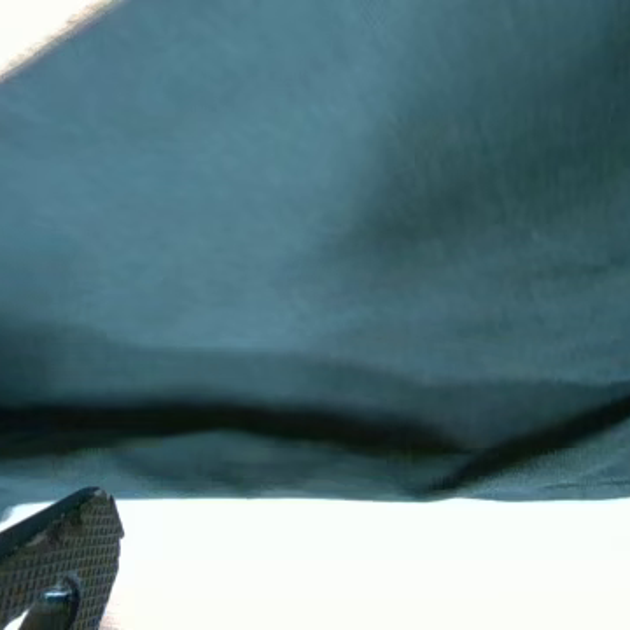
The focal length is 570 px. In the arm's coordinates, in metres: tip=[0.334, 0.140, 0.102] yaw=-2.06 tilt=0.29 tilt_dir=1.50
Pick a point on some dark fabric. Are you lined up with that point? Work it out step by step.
Dark fabric: pixel (392, 251)
Going straight down, the gripper lands at: (472, 250)
Gap right in the picture ≈ -0.027 m
Gap up in the picture ≈ -0.004 m
Picture right, in the arm's axes = (cos(yaw), sin(yaw)) = (cos(-2.06), sin(-2.06)) = (-0.470, -0.883)
Picture up, in the arm's axes = (-sin(yaw), cos(yaw)) = (0.883, -0.470)
Move = gap right × picture right + gap up × picture up = -0.027 × (-0.470, -0.883) + (-0.004) × (0.883, -0.470) = (0.009, 0.026) m
New position = tip + move = (0.334, 0.140) + (0.009, 0.026) = (0.343, 0.166) m
Length of the move = √(0.009² + 0.026²) = 0.028 m
Lined up (within 0.02 m)? 0.028 ≥ 0.02, so no
